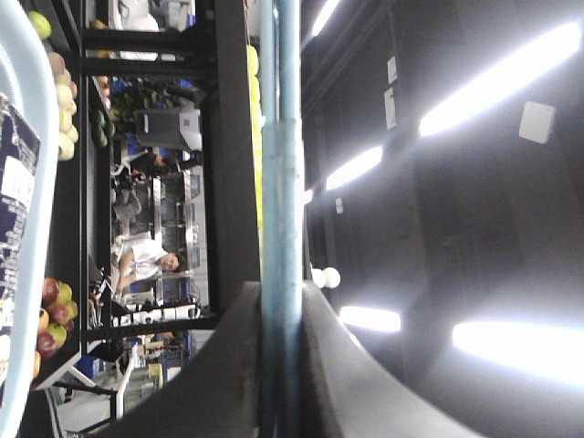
For the surface at (240, 390) versus the blue handle at (279, 137), the deeper object is the blue handle at (279, 137).
In terms of distance to the camera, between the surface at (293, 297) and the surface at (220, 368) the larger belongs to the surface at (293, 297).
The camera's distance to the surface at (277, 125) comes out to 9.7 centimetres.
The camera sees the surface at (297, 105) at a depth of 10.6 centimetres.
The surface at (297, 420) lies at roughly 9.1 centimetres from the camera.
The depth of the surface at (192, 364) is 7.7 centimetres.
